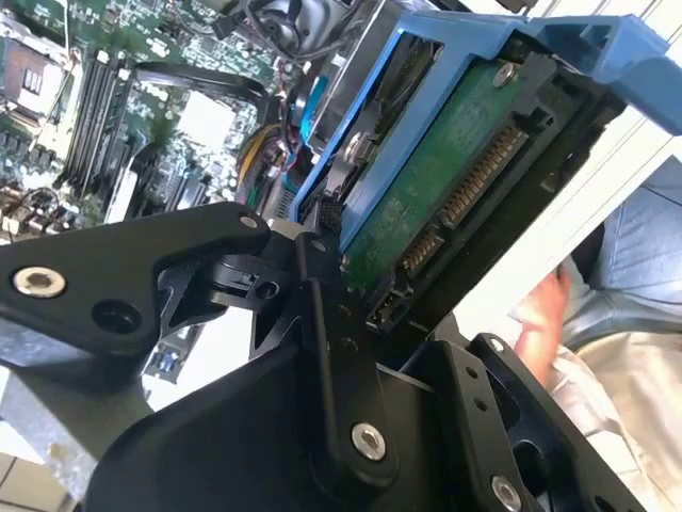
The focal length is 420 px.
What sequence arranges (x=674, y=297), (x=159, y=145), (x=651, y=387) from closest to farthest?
(x=159, y=145), (x=651, y=387), (x=674, y=297)

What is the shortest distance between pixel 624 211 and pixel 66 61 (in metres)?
0.899

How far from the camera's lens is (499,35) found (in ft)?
0.317

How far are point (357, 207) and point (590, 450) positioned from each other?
0.090 m

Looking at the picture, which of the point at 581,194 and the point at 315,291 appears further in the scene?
the point at 581,194

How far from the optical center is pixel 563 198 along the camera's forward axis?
482 millimetres

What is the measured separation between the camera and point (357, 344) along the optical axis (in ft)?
0.273

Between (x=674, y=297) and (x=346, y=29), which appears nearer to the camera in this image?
(x=346, y=29)

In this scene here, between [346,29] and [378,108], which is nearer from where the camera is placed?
[378,108]

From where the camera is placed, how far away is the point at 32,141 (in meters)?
0.419

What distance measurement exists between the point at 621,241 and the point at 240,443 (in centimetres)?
92.2

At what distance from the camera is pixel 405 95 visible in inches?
5.66

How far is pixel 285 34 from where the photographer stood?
0.379 metres

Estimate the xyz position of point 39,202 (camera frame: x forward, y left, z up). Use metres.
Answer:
(0.445, 0.320, 0.056)

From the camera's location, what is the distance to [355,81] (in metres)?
0.277

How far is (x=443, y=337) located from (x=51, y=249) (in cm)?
9.0

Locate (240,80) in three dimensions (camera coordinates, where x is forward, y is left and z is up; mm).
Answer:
(281, 66, 117)

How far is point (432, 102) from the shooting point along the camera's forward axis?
0.115 m

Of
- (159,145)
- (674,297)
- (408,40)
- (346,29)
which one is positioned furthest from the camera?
(674,297)

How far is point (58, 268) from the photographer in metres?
0.066

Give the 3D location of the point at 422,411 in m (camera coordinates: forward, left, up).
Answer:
(0.086, -0.017, -0.032)

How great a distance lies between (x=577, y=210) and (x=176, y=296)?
50.8cm

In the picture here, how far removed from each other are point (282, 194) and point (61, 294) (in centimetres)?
29.4
